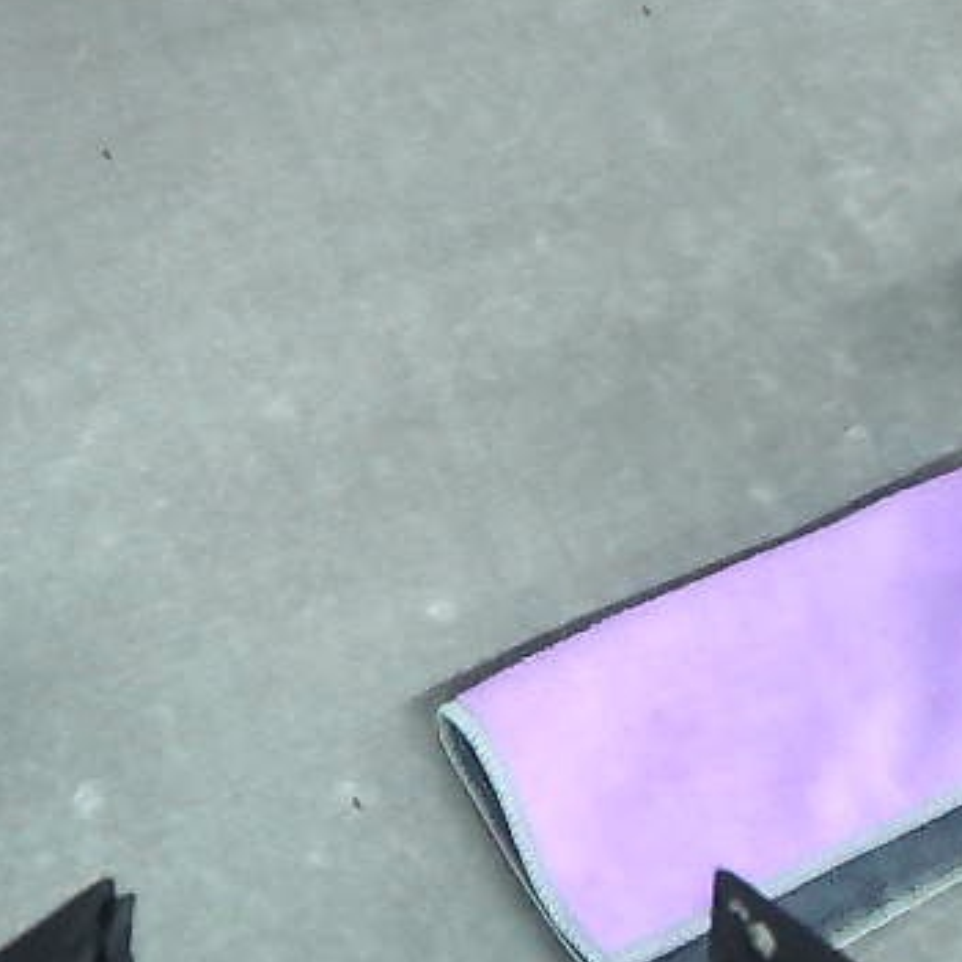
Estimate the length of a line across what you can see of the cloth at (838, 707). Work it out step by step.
Real span ~ 12.6 cm
Opposite edges: (760, 547), (930, 894)
Span in the image = sqrt((930 - 760)**2 + (894 - 547)**2) = 386 px
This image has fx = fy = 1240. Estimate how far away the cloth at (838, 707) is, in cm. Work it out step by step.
Distance from the camera = focal length * real span / span in the image = 1240 * 12.6 / 386 = 40.5 cm
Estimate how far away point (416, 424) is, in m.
0.43
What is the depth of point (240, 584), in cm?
40.3
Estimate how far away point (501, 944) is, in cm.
38.2
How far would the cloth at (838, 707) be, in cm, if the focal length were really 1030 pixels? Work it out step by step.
Distance from the camera = focal length * real span / span in the image = 1030 * 12.6 / 386 = 33.6 cm
